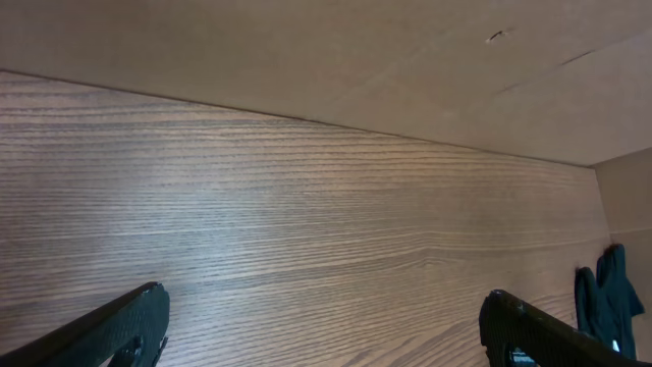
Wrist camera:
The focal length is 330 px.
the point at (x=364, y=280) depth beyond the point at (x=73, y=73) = 12.8 cm.
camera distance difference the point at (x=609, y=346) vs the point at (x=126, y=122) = 33.4 cm.
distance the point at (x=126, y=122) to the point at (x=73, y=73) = 4.9 cm.
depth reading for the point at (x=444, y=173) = 49.5 cm.
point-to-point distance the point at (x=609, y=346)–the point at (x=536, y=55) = 63.8 cm.
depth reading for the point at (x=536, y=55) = 27.5 cm.
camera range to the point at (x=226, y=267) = 30.0 cm.
